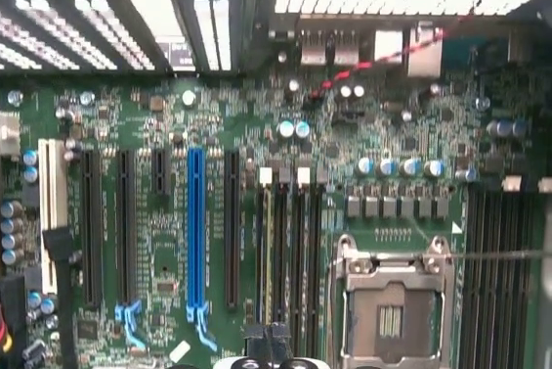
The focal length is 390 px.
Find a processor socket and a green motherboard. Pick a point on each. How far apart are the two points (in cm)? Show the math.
Processor socket: at (399, 294), depth ≈ 22.9 cm
Green motherboard: at (246, 174), depth ≈ 22.6 cm
Difference in the image plane ≈ 11.5 cm
Depth difference = 22.9 - 22.6 = 0.3 cm
Total distance = sqrt(difference in the image plane^2 + depth difference^2) = sqrt(11.5^2 + 0.3^2) = 11.5 cm
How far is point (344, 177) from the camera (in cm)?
22.7
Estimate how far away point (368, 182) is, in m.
0.227
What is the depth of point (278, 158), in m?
0.225
